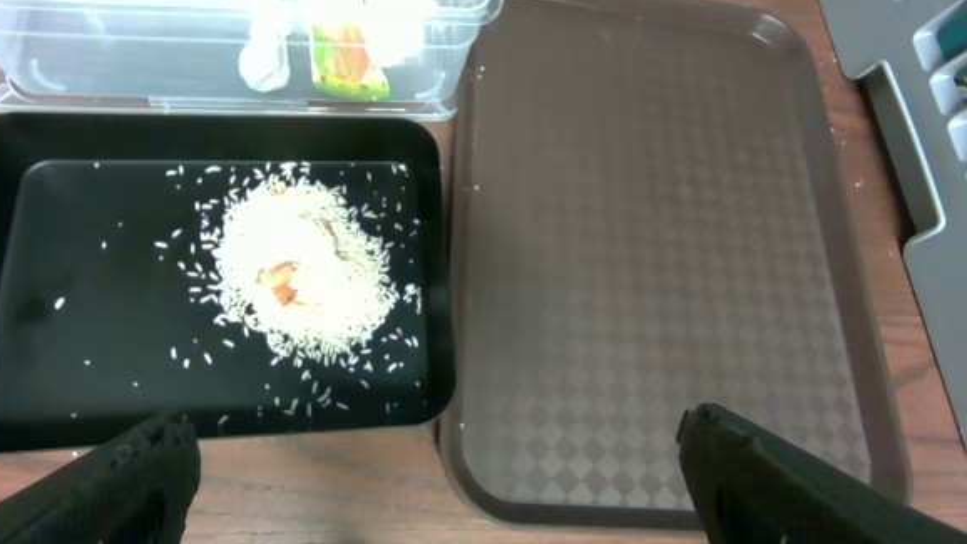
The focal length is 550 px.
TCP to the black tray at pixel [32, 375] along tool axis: 163 mm
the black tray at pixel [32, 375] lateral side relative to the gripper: left
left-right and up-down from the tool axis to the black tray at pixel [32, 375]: left 223 mm, down 124 mm
